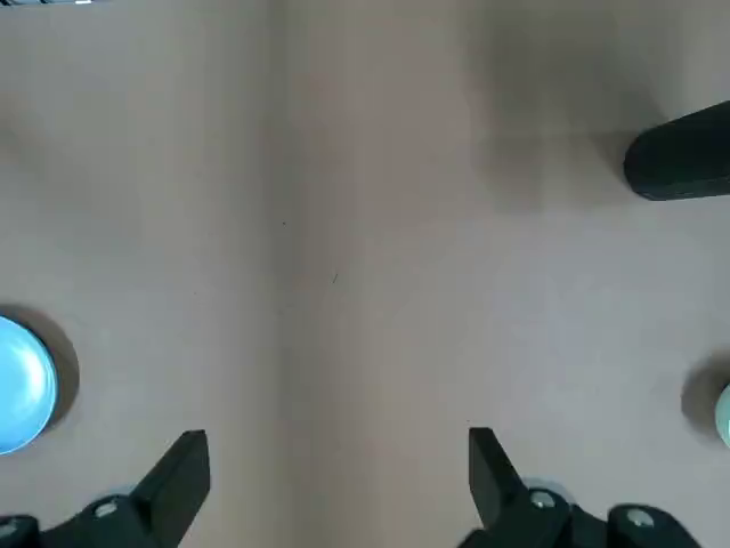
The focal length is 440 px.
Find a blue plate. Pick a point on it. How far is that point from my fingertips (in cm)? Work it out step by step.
Where the fingertips would meet: pixel (342, 430), depth ≈ 15.6 cm
Blue plate: pixel (29, 383), depth ≈ 59.5 cm
Forward = object depth - fingertip depth = 59.5 - 15.6 = 43.9 cm
Right of the fingertips ≈ -45.0 cm
Down from the fingertips ≈ 9.1 cm
Straight-line distance = √(forward² + right² + down²) = √(43.9² + (-45.0)² + 9.1²) = 63.5 cm
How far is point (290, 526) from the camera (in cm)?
63.2
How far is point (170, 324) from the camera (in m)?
0.61
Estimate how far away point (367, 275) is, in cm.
60.2
